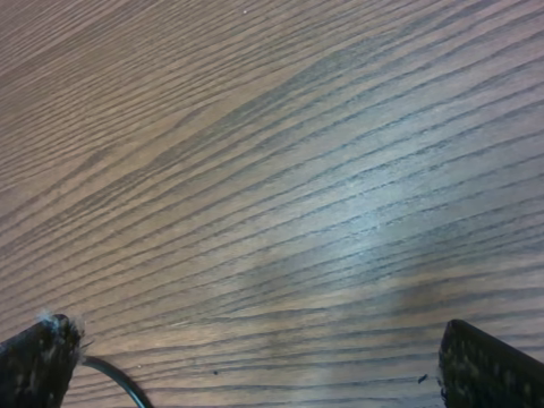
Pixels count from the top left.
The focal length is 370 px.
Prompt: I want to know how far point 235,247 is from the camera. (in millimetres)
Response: approximately 201 mm

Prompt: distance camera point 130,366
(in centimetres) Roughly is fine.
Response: approximately 21 cm

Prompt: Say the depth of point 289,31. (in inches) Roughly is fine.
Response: approximately 8 in

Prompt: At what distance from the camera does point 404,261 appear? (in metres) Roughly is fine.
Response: approximately 0.17 m

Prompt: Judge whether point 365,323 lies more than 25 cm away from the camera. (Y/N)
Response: N

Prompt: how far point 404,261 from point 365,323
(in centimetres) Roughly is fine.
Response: approximately 3 cm

